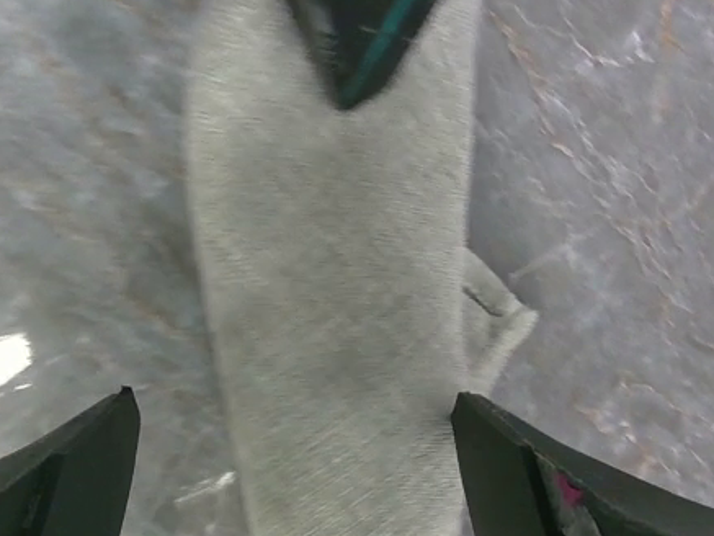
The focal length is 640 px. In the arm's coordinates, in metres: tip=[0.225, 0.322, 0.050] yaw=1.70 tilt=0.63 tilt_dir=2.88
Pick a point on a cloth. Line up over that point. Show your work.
Cloth: pixel (347, 298)
Where the gripper would land: (272, 376)
Gap right in the image ≈ 0.018 m
Gap up in the image ≈ 0.022 m
Image right, in the arm's axes = (cos(yaw), sin(yaw)) = (cos(1.70), sin(1.70)) = (-0.129, 0.992)
Image up, in the arm's axes = (-sin(yaw), cos(yaw)) = (-0.992, -0.129)
Move = gap right · image right + gap up · image up = 0.018 · (-0.129, 0.992) + 0.022 · (-0.992, -0.129) = (-0.024, 0.015) m
Target = tip + move = (0.225, 0.322) + (-0.024, 0.015) = (0.201, 0.337) m
Distance to move = √((-0.024)² + 0.015²) = 0.028 m
Lined up already (within 0.02 m)? 0.028 ≥ 0.02, so no
